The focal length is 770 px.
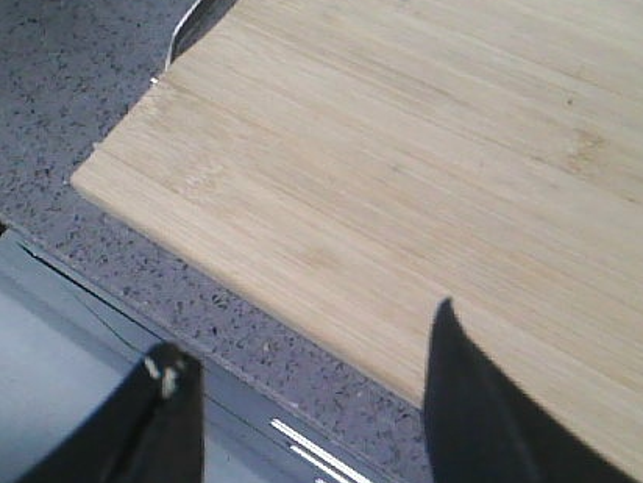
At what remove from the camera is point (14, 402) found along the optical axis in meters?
1.22

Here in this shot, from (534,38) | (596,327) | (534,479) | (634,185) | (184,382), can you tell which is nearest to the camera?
(534,479)

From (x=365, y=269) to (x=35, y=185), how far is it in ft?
0.55

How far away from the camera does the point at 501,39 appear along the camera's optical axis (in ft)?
1.13

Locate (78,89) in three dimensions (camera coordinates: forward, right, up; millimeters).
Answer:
(385, -124, 77)

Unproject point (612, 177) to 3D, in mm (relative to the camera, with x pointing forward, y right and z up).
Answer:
(308, 115, 26)

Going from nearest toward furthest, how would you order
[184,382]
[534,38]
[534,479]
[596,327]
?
[534,479], [184,382], [596,327], [534,38]

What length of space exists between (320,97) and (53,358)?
1022 millimetres

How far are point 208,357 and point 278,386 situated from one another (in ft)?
0.11

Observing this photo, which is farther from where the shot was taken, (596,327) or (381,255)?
(381,255)

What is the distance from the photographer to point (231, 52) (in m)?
0.36

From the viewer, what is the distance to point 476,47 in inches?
13.59

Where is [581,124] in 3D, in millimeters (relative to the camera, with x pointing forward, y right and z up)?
(321, 107, 49)

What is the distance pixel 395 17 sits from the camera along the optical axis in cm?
35.8

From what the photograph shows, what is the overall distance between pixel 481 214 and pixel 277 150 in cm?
9.2

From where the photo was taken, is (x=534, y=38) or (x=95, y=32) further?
(x=95, y=32)

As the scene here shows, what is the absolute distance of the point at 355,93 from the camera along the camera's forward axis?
0.34 m

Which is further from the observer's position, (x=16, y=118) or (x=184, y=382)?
(x=16, y=118)

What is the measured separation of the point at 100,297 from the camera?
1.127 feet

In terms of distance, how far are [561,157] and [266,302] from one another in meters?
0.13

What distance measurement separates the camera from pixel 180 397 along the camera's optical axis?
0.10 metres

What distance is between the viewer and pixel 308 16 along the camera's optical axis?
1.200 feet

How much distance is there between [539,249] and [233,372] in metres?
0.13
